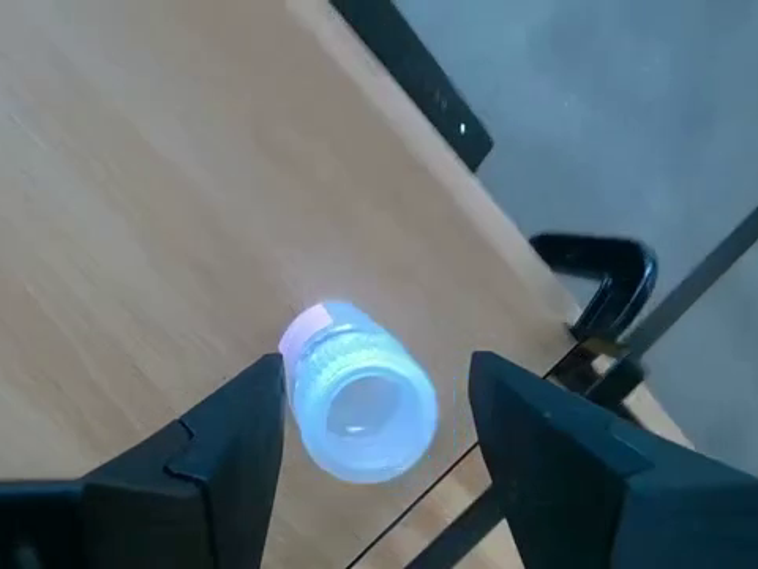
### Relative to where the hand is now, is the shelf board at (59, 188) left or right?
Left

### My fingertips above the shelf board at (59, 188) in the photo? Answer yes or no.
No

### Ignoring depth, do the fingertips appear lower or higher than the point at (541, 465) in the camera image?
Higher

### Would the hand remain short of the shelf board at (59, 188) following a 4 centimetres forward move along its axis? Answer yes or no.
Yes

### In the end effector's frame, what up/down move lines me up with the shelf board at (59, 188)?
2.9 centimetres up

